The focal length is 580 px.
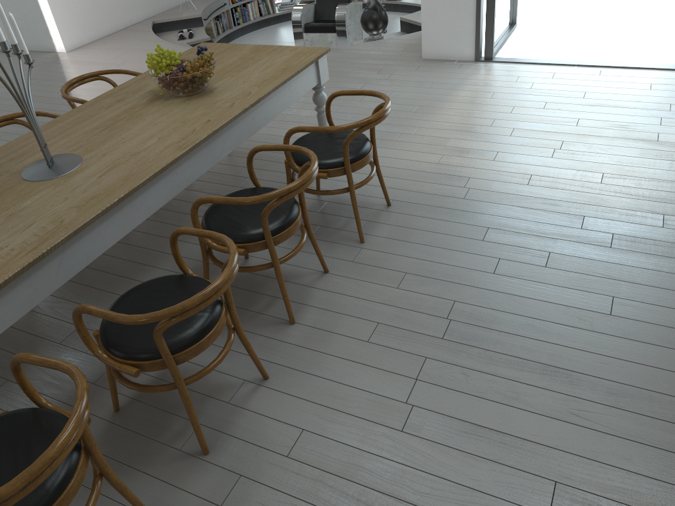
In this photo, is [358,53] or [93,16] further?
[93,16]

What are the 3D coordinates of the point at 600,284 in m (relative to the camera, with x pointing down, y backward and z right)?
(0.24, -2.79, 1.25)

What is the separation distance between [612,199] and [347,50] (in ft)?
12.0

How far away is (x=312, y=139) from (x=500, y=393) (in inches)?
68.1

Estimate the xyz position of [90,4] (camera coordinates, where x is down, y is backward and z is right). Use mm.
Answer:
(-3008, -7599, -3211)

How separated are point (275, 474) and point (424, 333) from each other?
0.91m

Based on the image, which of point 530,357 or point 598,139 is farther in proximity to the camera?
point 598,139

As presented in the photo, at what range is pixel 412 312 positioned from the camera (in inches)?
109

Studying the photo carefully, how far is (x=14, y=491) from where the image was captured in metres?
1.37

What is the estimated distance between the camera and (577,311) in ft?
8.72

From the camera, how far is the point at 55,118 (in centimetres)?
350

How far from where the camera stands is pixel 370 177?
10.7ft

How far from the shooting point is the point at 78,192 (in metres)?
2.41

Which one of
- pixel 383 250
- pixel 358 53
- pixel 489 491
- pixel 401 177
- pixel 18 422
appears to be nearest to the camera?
pixel 18 422

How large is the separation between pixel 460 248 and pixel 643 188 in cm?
122

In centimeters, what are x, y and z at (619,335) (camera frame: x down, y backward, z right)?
(43, -251, 121)

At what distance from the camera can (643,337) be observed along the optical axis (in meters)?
2.49

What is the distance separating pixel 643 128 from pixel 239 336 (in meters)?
3.25

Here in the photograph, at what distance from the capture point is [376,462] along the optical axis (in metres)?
2.14

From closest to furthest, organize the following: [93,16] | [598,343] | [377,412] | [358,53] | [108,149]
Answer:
[377,412]
[598,343]
[108,149]
[358,53]
[93,16]

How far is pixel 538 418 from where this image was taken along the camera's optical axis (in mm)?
2213

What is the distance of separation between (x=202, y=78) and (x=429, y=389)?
1951 millimetres

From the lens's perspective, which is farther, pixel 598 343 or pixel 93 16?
pixel 93 16
